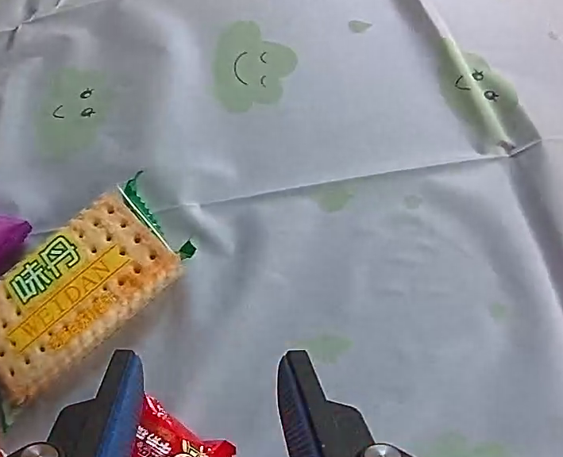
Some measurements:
distance point (95, 79) and point (67, 225)
Answer in inches. Digits only.
=> 4.2
What distance separates point (153, 191) from point (560, 392) in inches? Digits only.
=> 7.8
From this vantage point, how far off is point (153, 191) in inches? Digits only.
=> 8.5
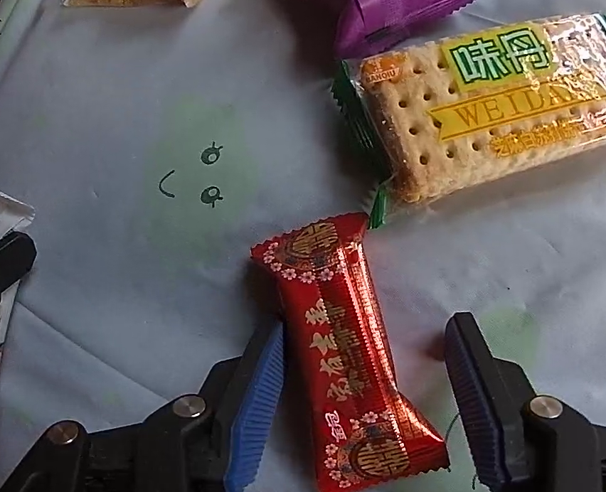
distance point (158, 401) and point (455, 39)
Answer in inches. Digits only.
=> 6.0
What distance separates point (183, 98) from point (222, 469) in inches? Digits only.
=> 5.2
From this vantage point, how far off is point (222, 469) in inches? Digits only.
=> 2.7
